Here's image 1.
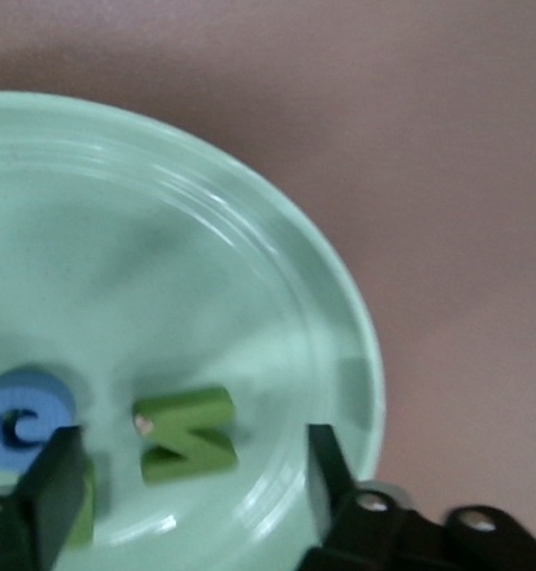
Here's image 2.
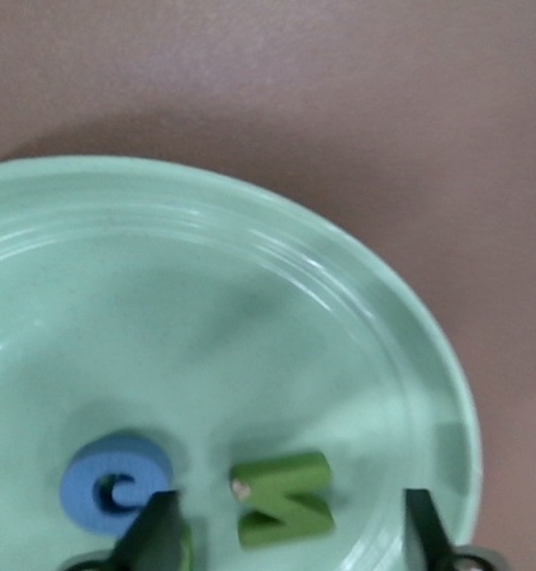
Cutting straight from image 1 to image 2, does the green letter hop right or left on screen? right
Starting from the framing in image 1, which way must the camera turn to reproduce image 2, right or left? left
